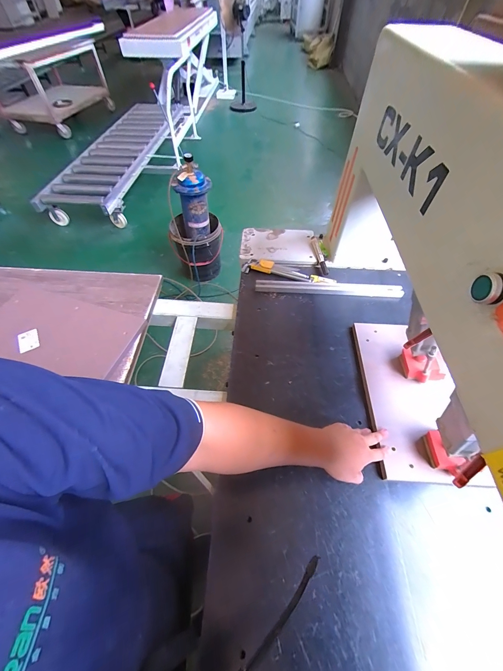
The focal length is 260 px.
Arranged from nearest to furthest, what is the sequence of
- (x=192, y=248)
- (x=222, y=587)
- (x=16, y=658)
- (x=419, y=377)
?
(x=16, y=658) → (x=222, y=587) → (x=419, y=377) → (x=192, y=248)

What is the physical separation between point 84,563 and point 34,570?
0.07 m

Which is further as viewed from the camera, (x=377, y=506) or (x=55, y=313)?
(x=55, y=313)

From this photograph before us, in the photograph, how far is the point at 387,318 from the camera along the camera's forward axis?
0.72 m

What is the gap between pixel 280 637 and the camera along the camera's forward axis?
1.260ft

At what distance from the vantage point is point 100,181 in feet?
7.09

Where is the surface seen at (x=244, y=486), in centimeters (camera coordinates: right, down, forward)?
(-1.4, 28.6, 49.9)

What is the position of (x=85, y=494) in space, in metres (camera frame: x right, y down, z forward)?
(-0.153, 0.147, 0.244)

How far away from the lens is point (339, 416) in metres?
0.57

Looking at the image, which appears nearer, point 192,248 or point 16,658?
point 16,658

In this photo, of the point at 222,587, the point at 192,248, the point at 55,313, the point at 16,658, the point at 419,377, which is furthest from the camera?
the point at 192,248

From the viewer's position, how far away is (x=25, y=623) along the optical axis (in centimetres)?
16.3

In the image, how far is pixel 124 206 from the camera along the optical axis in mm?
2120

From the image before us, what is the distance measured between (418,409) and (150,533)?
55.3 cm

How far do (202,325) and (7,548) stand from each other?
64.0 cm

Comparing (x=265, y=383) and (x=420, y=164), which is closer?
(x=420, y=164)

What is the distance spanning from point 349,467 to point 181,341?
19.11 inches

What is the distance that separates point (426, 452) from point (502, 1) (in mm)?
635

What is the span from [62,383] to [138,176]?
2.74m

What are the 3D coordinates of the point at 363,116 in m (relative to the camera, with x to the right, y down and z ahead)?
(0.260, -0.508, 0.613)

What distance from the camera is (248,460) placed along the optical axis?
338 millimetres

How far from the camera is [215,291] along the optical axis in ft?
6.16

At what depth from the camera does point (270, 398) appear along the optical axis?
595 mm
